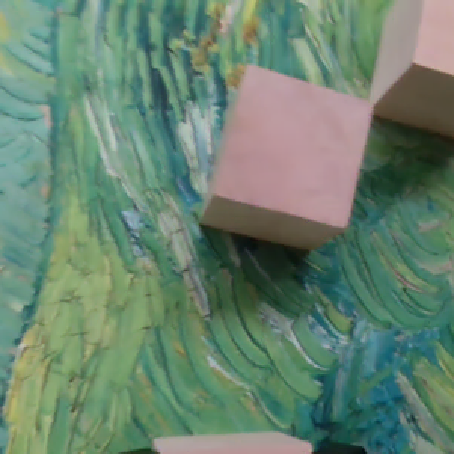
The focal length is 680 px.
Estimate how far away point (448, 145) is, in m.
0.364
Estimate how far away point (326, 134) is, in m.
0.287
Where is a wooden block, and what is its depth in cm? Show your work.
Location: (296, 128)
Edges: (221, 144), (356, 177)
Apparent span = sqrt((356 - 221)**2 + (177 - 144)**2) = 139 px
Physical span ~ 5.8 cm
Depth = focal length * physical span / apparent span = 680 * 5.8 / 139 = 28.4 cm
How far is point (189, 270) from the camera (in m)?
0.329
